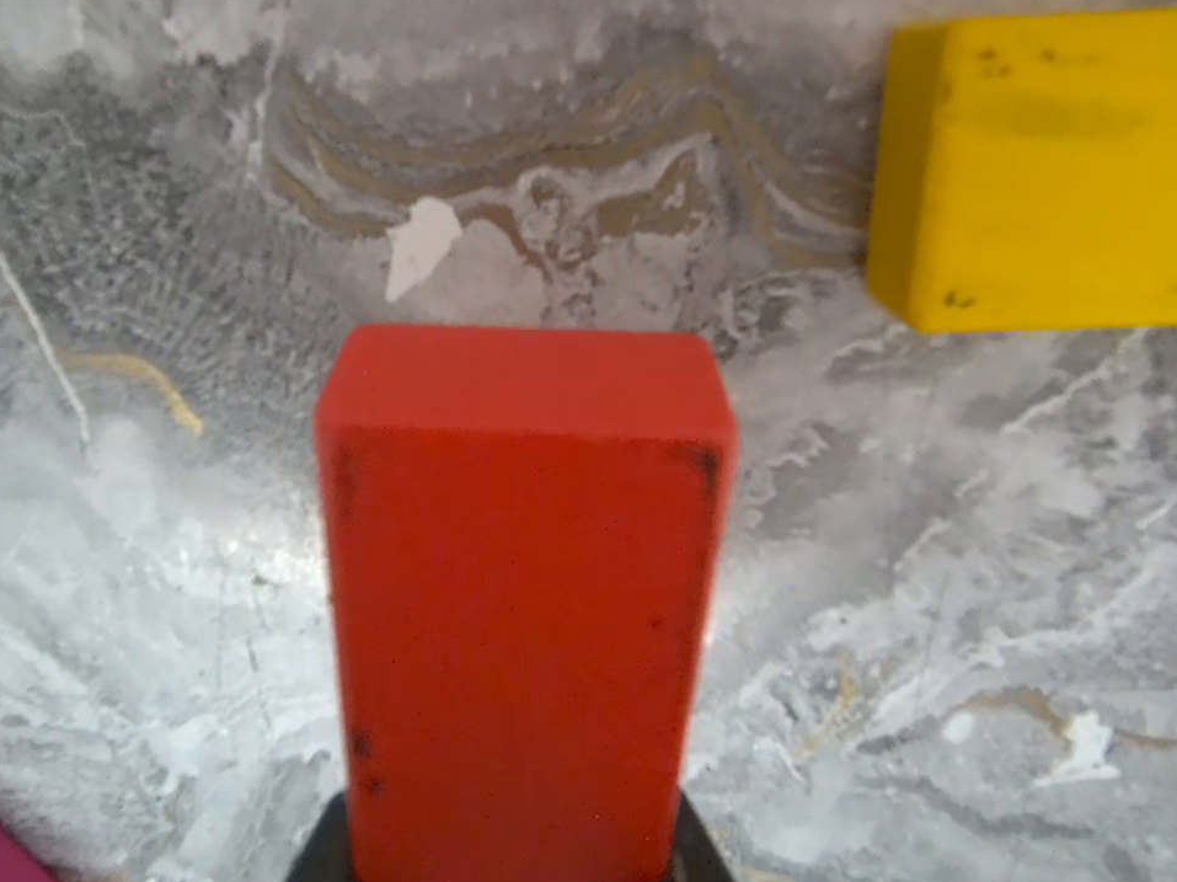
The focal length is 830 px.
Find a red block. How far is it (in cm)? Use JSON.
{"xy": [504, 842], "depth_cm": 7.1}
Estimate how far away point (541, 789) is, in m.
0.068
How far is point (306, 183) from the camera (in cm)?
9.7
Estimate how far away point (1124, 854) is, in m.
0.128
